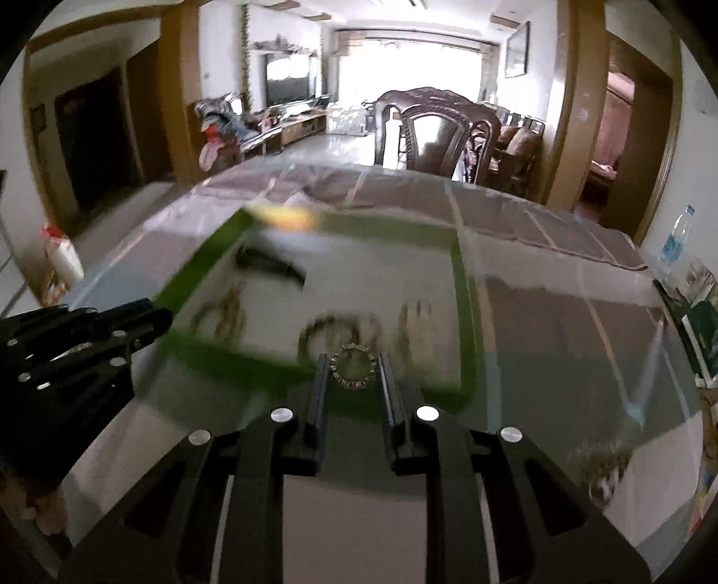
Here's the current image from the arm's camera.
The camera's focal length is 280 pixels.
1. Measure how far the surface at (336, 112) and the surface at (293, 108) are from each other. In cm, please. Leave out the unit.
76.1
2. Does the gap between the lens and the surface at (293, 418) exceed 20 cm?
no
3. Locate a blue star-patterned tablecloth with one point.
not in view
